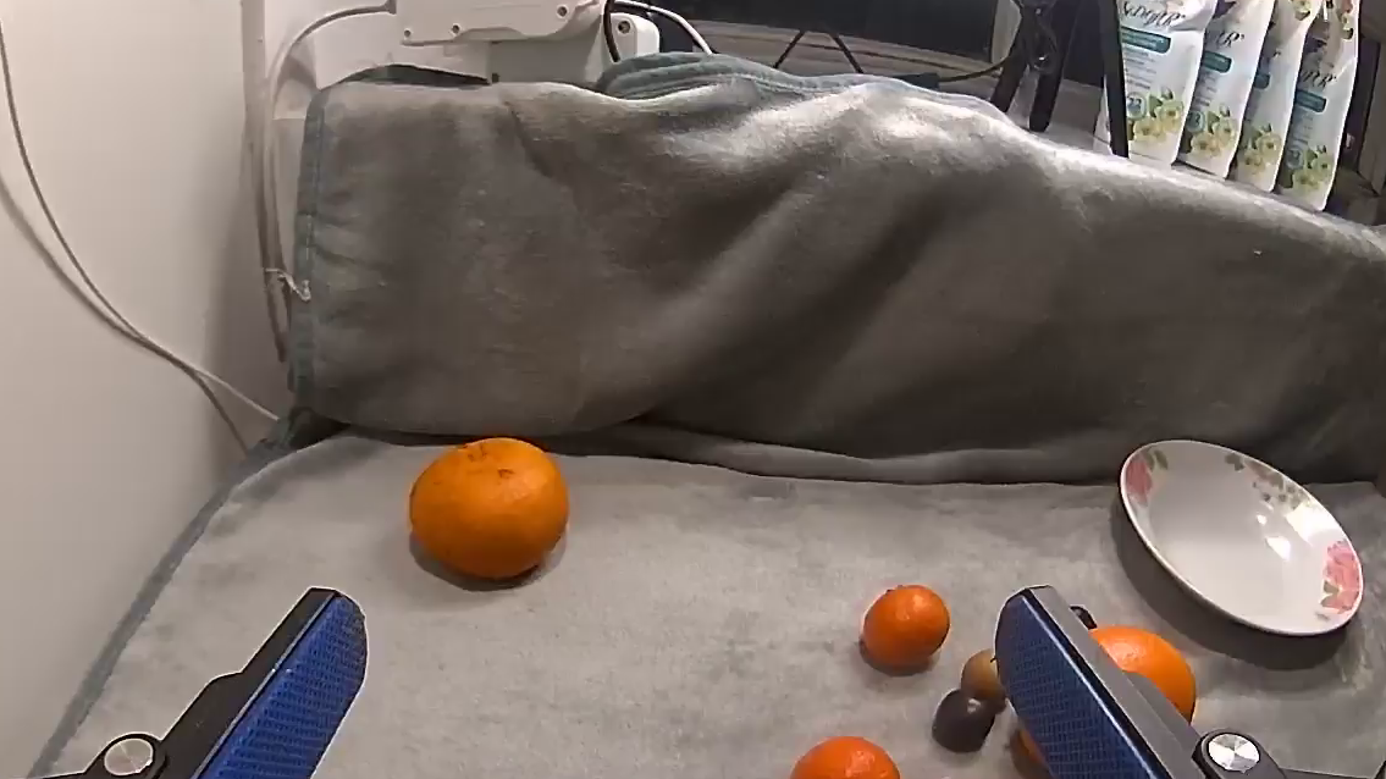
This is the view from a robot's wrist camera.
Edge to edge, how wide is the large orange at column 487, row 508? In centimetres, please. 7.4 centimetres
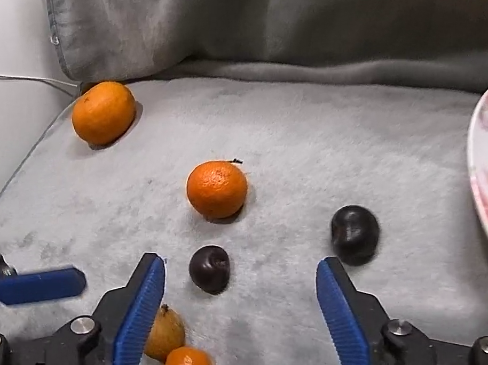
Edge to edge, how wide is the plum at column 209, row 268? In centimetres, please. 2.3 centimetres
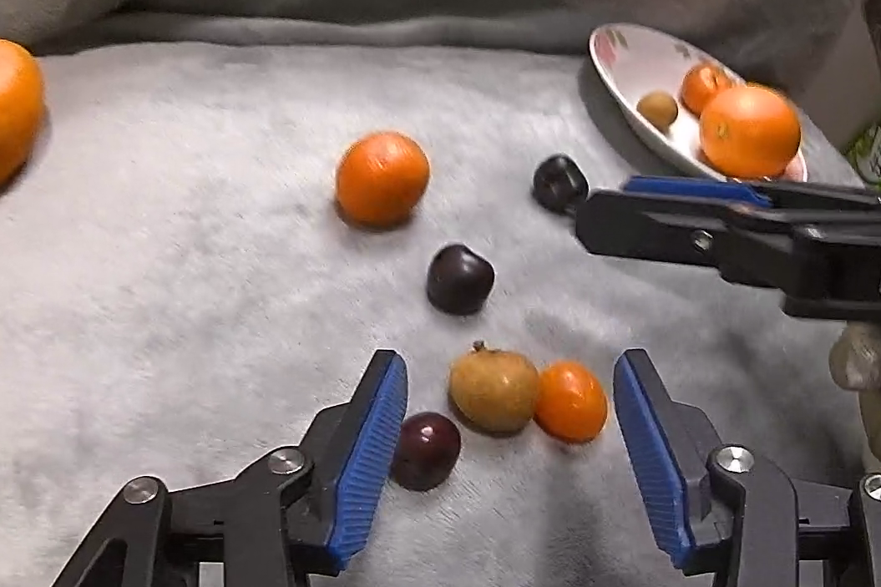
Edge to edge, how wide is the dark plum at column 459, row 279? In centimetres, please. 2.4 centimetres
